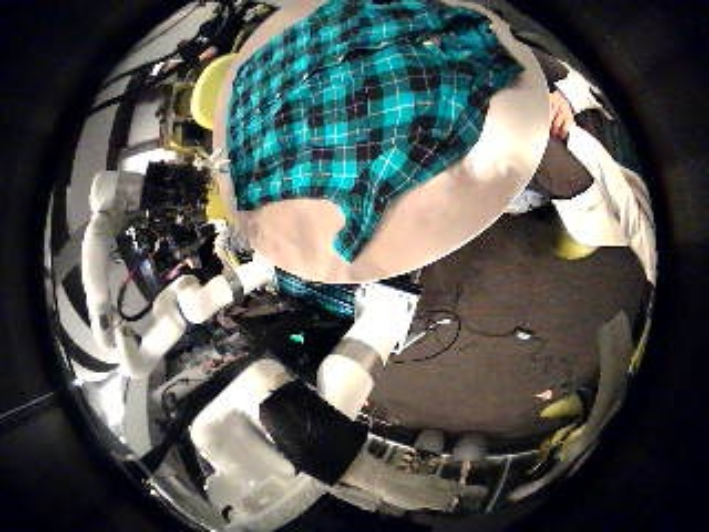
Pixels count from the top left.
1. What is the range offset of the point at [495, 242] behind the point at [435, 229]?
19.6 inches more distance.
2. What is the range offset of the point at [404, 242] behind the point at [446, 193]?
2.1 inches more distance.
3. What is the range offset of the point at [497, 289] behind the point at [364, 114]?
22.6 inches more distance.
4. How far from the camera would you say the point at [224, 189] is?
18.7 inches or so.
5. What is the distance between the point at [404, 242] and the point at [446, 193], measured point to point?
About 3.5 inches apart.
